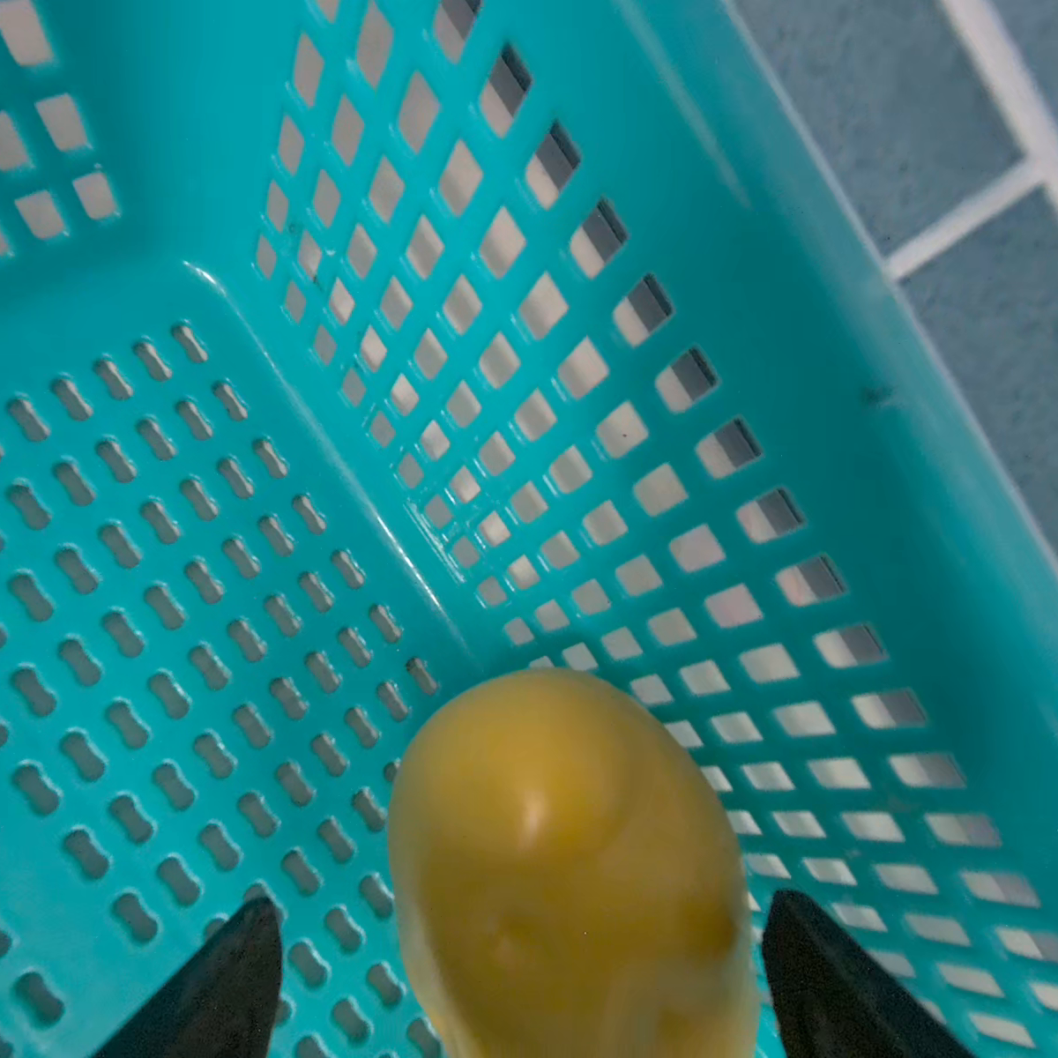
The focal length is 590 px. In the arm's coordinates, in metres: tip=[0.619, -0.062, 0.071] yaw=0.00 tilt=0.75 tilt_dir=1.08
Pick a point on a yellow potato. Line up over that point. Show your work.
Yellow potato: at (568, 870)
Going straight down, the gripper lands at: (516, 922)
Offset right in the picture: about 0.005 m
Offset up in the picture: about 0.008 m
Picture right, in the arm's axes = (cos(yaw), sin(yaw)) = (cos(0.00), sin(0.00)) = (1.000, 0.000)
Picture up, in the arm's axes = (-sin(yaw), cos(yaw)) = (0.000, 1.000)
Move = offset right * picture right + offset up * picture up = 0.005 * (1.000, 0.000) + 0.008 * (0.000, 1.000) = (0.005, 0.008) m
Target = tip + move = (0.619, -0.062) + (0.005, 0.008) = (0.624, -0.054) m
Length of the move = sqrt(0.005^2 + 0.008^2) = 0.009 m
Lined up before moving (within 0.02 m)? 0.009 < 0.02, so yes
